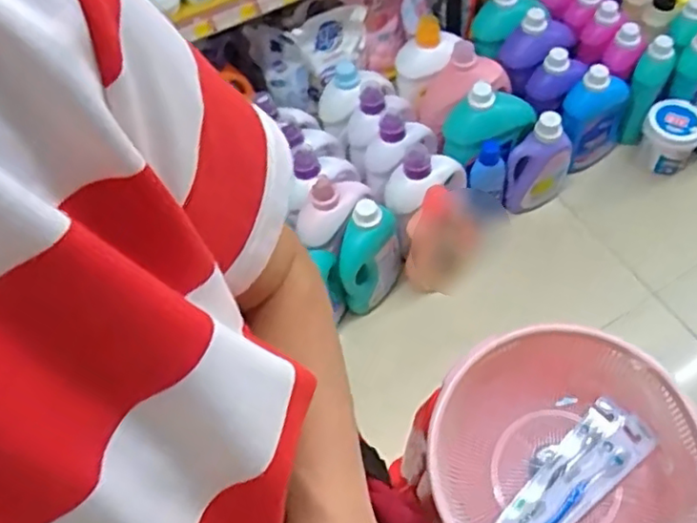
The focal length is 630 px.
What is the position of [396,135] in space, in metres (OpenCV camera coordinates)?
(0.111, -0.288, 1.423)

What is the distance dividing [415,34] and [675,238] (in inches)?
32.26

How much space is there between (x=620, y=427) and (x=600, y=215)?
93.4 cm

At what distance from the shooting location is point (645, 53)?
143.9 cm

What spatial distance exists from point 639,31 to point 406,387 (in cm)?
102.6

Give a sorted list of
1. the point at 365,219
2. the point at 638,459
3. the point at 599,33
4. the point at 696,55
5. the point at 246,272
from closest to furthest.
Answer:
the point at 246,272 < the point at 638,459 < the point at 365,219 < the point at 696,55 < the point at 599,33

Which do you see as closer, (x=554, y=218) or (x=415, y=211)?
(x=415, y=211)

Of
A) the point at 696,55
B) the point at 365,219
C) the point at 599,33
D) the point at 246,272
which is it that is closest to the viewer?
the point at 246,272

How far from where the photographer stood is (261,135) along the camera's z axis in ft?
1.042

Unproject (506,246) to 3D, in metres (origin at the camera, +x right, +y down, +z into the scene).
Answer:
(0.424, -0.039, 1.634)

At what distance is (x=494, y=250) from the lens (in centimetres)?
163.2

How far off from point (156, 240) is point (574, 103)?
4.723 ft

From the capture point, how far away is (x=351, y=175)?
1.468 metres

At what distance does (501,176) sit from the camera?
1.478 meters

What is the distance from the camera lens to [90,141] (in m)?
0.186

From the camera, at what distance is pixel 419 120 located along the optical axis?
1.523 metres

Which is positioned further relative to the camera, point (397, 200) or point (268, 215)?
point (397, 200)

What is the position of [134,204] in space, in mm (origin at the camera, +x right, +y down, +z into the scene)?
(-65, -18, 206)

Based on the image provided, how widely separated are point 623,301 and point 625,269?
0.080 m

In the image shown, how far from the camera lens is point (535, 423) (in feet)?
2.656

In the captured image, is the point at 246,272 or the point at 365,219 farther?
the point at 365,219

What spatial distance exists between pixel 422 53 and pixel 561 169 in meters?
0.460

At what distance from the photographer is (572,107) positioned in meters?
1.467
